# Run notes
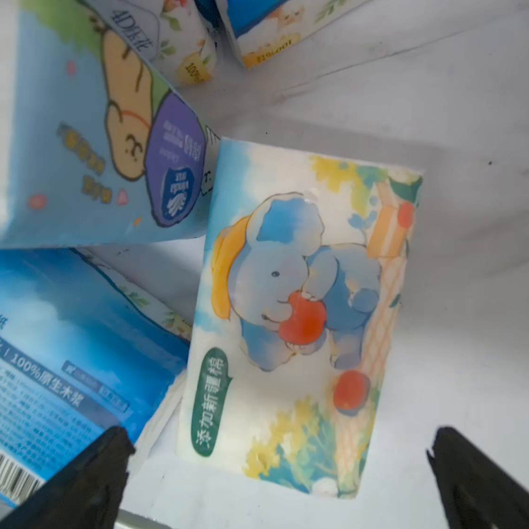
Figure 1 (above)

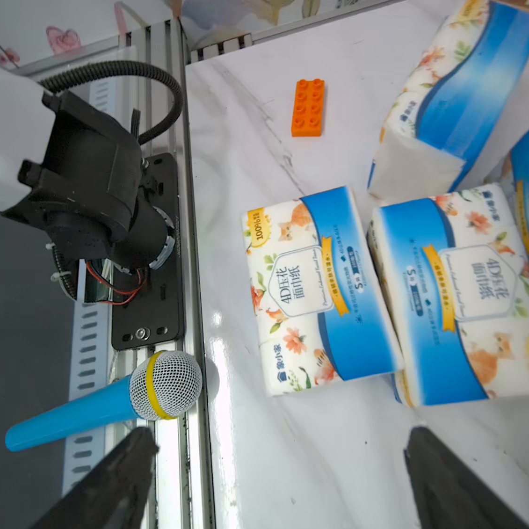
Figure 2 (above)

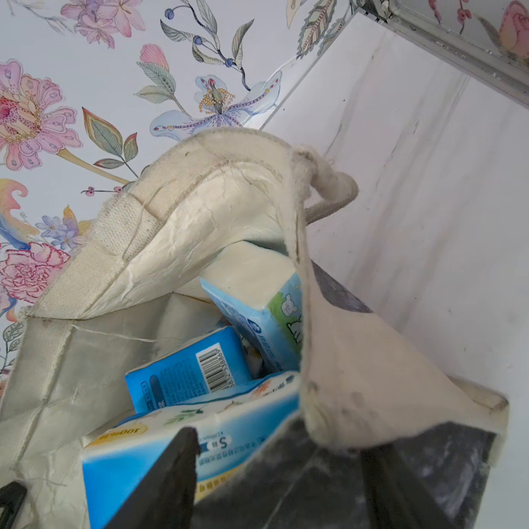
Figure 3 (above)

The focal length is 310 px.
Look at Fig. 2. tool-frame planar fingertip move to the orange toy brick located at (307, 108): right by 2.8 cm, up by 8.1 cm
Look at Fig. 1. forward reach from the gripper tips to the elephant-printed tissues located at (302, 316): 4.7 cm
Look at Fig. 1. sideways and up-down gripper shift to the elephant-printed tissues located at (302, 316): right by 0.9 cm, up by 1.3 cm
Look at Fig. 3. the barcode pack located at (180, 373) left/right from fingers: left by 7.9 cm
